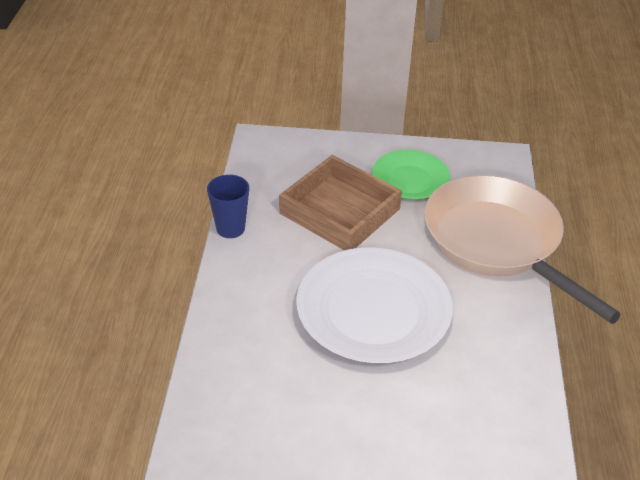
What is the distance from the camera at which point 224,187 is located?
5.051 ft

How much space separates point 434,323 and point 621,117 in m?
2.192

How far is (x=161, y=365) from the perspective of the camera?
239.6 cm

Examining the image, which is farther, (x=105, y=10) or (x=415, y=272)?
(x=105, y=10)

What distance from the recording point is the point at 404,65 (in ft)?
8.695

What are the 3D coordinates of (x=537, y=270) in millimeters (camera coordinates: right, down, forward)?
(359, 50, 1459)

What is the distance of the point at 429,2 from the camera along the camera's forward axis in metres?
3.526

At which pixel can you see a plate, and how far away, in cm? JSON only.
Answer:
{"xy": [412, 172], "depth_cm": 168.8}

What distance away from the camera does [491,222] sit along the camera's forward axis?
1.590 meters

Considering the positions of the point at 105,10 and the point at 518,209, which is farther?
the point at 105,10

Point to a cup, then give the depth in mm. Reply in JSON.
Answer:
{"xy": [229, 211], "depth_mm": 1495}

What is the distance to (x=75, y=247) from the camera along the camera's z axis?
8.921 feet

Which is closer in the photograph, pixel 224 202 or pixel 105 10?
pixel 224 202

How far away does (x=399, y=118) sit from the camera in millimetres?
2784

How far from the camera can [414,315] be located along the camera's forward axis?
1423mm

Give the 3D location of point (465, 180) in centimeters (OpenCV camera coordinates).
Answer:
(26.6, -10.9, 161.7)

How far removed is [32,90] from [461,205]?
2225 mm

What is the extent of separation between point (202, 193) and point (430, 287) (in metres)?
1.588

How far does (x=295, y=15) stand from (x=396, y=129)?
1192mm
